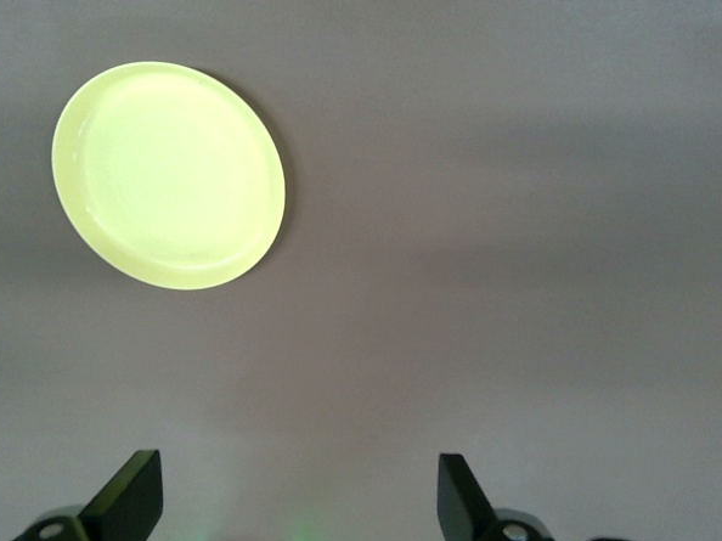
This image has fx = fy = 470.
Say the depth of the yellow plate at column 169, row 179. Measure in centimeters. Approx. 38.9cm.
With respect to the gripper, is the yellow plate located on the left or on the right? Left.
